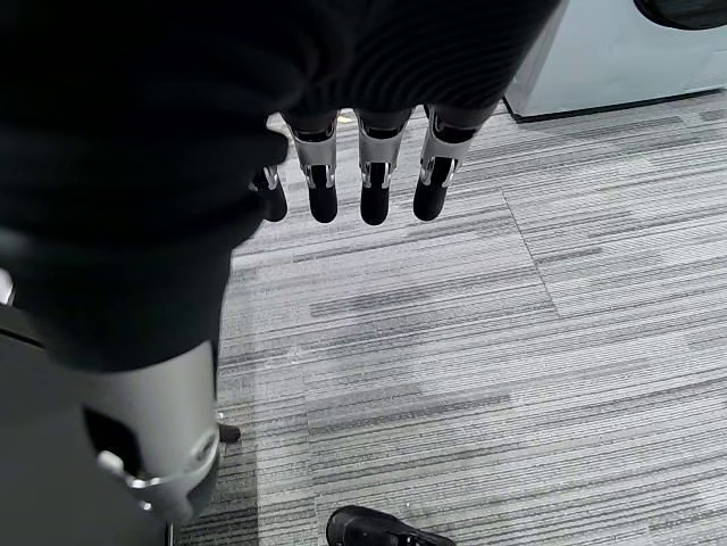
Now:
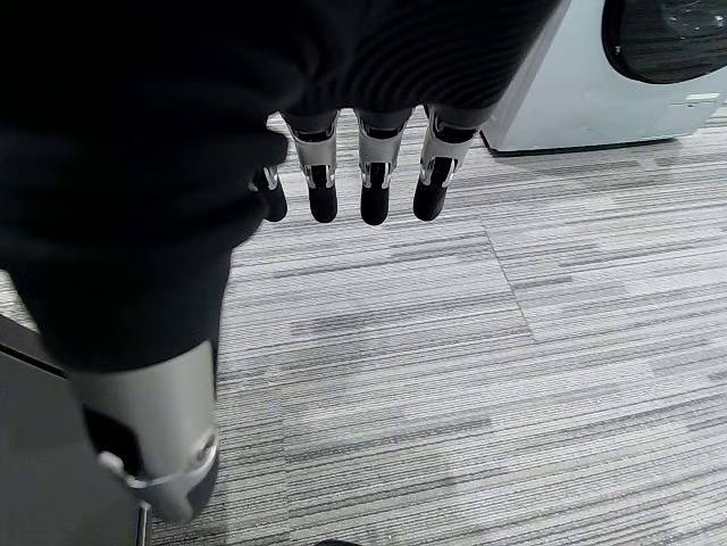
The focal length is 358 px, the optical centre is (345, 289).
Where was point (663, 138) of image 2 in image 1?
[709, 89]
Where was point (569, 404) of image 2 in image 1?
[594, 380]
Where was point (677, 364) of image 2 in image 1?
[716, 336]
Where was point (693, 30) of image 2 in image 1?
out of view
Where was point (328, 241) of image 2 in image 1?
[346, 223]
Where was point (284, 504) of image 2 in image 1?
[308, 472]
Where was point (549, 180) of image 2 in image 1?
[578, 144]
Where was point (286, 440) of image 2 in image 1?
[309, 414]
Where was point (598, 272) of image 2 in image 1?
[631, 241]
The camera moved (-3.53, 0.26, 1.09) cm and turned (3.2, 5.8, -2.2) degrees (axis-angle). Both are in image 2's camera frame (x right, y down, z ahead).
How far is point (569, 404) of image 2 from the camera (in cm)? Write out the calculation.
In image 1: (594, 380)
Lens distortion: small
Corrected for the turn = (594, 380) rotated by (-3.2, -5.8, 2.2) degrees = (543, 404)
Parallax in x = 543 − 569 = -26 px
Pixels from centre = 543 − 345 = 198 px
Depth = (focal length × move right − pixels from centre × move ahead) / parallax = (358 × (-3.53) − 198 × 1.09) / (-26) = (-1263.74 − 215.82) / (-26) = -1479.56 / (-26) = 56.9 cm
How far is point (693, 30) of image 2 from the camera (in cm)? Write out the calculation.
In image 1: out of view, so can't triangulate
Depth ≈ 61.4 cm
